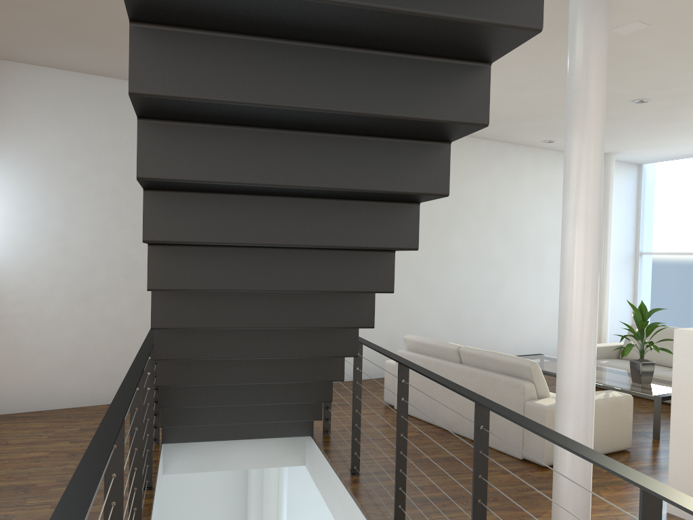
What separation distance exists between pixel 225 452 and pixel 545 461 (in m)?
1.98

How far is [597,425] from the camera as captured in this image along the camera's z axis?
348 centimetres

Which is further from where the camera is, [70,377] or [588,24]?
[70,377]

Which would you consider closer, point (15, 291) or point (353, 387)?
point (353, 387)

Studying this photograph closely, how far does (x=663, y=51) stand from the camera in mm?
3567

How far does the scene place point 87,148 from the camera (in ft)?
14.2

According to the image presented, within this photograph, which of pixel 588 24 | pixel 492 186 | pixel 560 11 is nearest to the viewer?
pixel 588 24

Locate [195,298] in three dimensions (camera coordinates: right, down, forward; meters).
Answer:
(-0.60, 0.09, 2.39)

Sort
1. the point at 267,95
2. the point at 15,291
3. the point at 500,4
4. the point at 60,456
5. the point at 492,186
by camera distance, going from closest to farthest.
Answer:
the point at 500,4, the point at 267,95, the point at 60,456, the point at 15,291, the point at 492,186

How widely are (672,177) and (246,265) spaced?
6.77 meters

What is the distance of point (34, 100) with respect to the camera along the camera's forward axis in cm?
414

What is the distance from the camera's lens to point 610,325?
7425mm

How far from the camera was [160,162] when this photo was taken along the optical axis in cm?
164

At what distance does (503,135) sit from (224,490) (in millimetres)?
4424

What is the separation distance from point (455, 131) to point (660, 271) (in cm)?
674

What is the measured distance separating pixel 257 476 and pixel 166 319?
321cm

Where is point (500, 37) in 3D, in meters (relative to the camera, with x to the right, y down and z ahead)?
(0.37, -0.56, 1.42)

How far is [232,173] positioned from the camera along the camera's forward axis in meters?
1.69

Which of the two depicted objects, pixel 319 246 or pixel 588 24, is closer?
pixel 319 246

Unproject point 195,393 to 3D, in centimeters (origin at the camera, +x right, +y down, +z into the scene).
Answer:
(-79, 61, 312)

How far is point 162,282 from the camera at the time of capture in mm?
2127

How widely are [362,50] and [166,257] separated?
1041 mm

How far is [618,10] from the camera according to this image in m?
3.01
